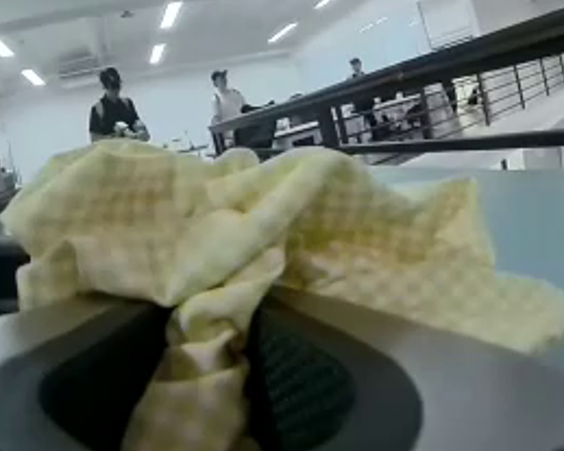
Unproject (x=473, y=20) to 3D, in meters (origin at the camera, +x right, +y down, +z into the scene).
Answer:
(3.208, -2.946, 4.375)

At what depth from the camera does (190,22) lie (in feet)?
15.664

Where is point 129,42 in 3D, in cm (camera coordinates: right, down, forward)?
(-255.4, -304.9, 459.6)

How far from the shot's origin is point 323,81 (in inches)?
237.47

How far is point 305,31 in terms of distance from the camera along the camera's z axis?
18.287ft

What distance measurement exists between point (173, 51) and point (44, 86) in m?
2.428

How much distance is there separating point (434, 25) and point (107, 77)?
17.221 feet

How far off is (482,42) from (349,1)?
5716 millimetres

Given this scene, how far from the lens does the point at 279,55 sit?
5.790 meters

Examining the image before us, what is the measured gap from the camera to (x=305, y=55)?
587.7 cm

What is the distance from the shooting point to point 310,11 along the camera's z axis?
5203mm

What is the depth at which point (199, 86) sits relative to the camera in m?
5.448

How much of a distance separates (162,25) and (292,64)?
269.3 centimetres

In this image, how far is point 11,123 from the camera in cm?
430.4

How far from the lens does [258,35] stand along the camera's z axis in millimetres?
5404

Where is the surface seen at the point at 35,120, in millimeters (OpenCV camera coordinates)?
(-4238, -1609, 4499)
